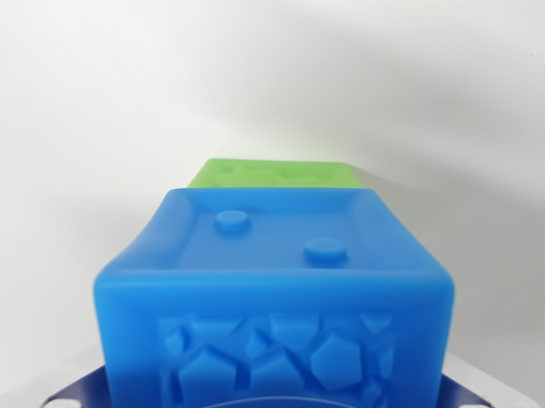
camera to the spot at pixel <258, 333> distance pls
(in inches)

2.8 inches

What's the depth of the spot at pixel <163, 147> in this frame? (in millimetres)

163 millimetres

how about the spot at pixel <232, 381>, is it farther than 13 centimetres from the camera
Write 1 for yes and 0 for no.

0

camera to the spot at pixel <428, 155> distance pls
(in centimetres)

16.3 centimetres

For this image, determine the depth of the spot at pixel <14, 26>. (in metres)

0.152 metres

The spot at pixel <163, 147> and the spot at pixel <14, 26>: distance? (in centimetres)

6.4 centimetres

